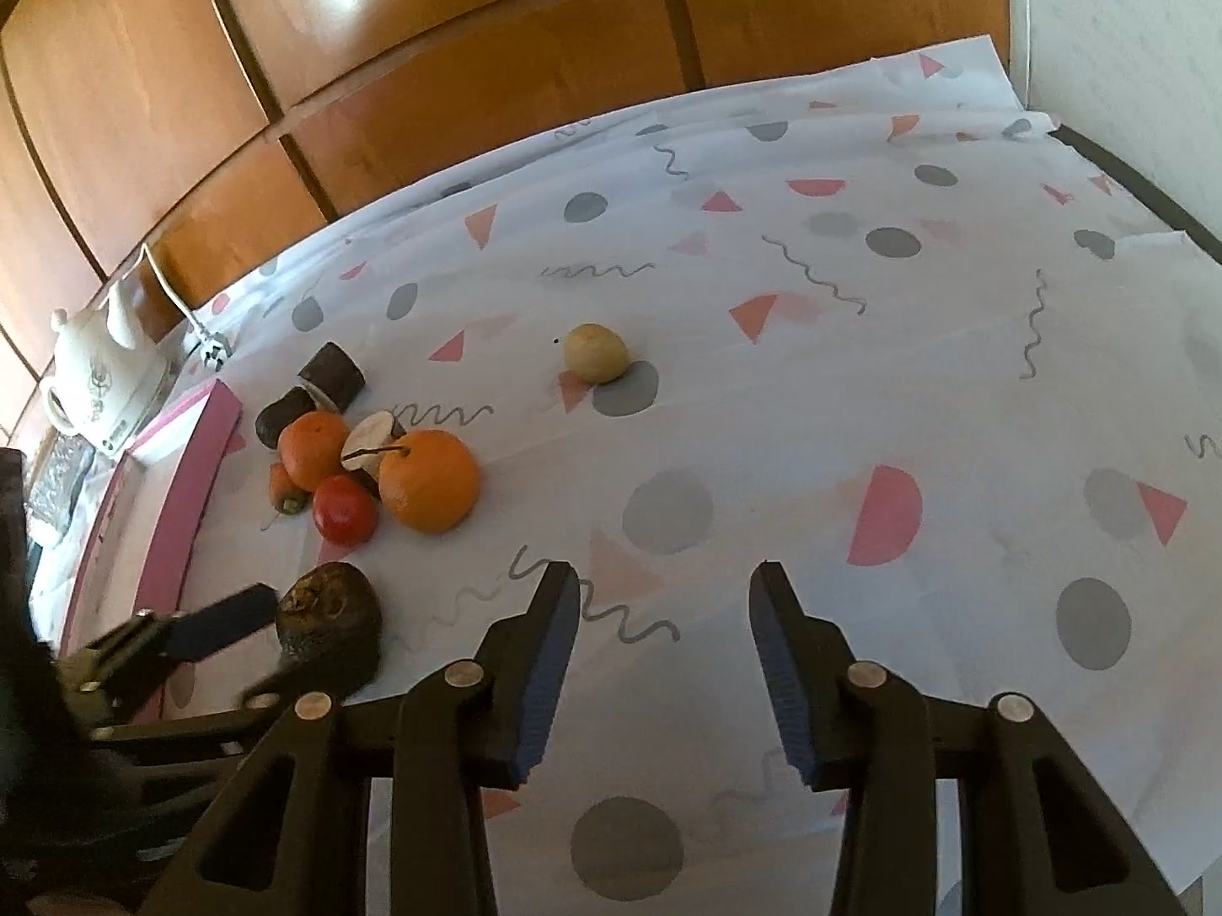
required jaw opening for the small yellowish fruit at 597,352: 26mm
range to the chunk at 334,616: 145mm
